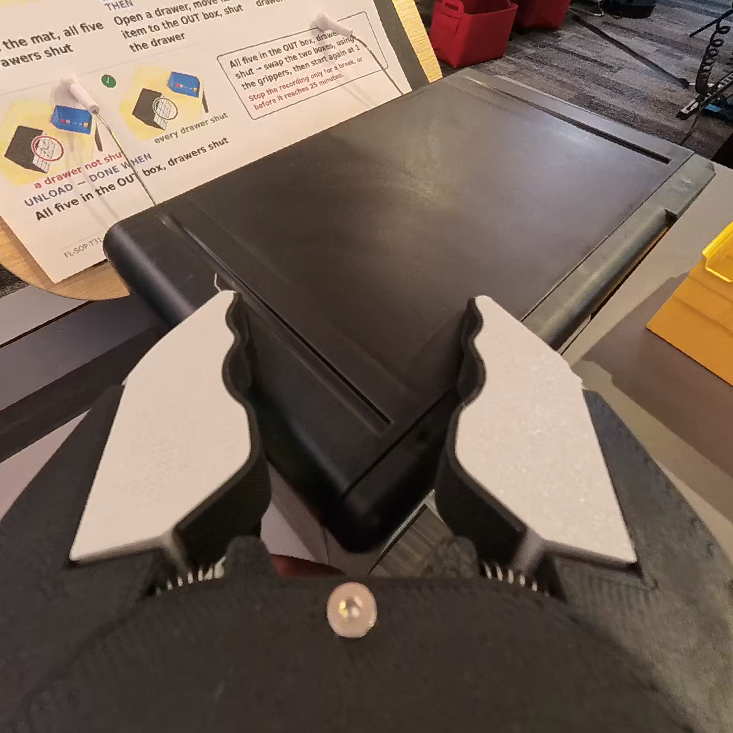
depth difference (the dark mat at (8, 382) farther than the black cabinet at (419, 243)) (centimetres) ... 19
spatial distance the dark mat at (8, 382) to the spot at (151, 389) (centimetres) ... 38
point-to-point distance the black cabinet at (419, 243)–the instruction sheet at (111, 38) (centimetres) ... 20
how much farther the spot at (128, 347) is than the spot at (21, 218) (centimetres) ... 19
more distant of the instruction sheet at (111, 38) / the spot at (480, 23) ... spot at (480, 23)
3D dist the spot at (170, 567) to the spot at (128, 347) (centimetres) ... 37
the spot at (170, 567) compared to the spot at (662, 155), nearer ... spot at (170, 567)
